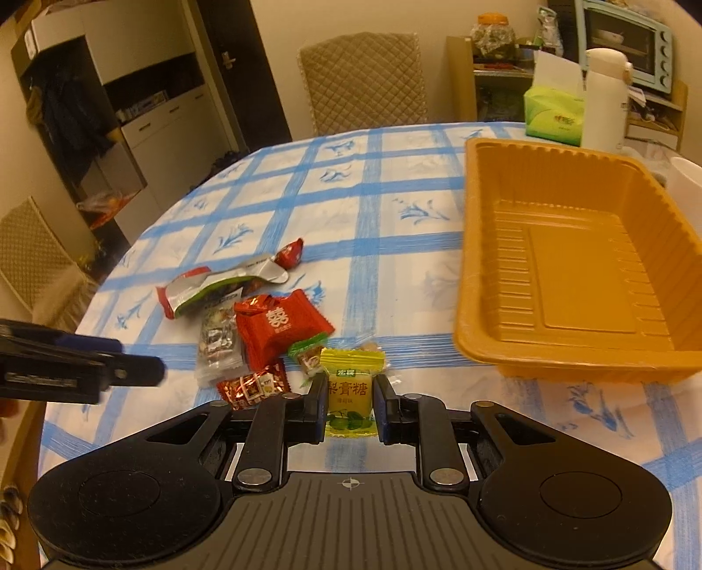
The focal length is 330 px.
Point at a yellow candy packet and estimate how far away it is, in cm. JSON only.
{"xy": [349, 368], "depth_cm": 14.2}
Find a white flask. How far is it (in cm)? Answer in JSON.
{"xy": [598, 101], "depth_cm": 28.6}
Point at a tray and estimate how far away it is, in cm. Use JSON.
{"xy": [581, 274], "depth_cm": 23.4}
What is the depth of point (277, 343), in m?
0.23
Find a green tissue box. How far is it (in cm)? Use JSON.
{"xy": [554, 113], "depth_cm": 39.1}
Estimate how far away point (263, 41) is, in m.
1.02
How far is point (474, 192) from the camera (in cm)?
22.9
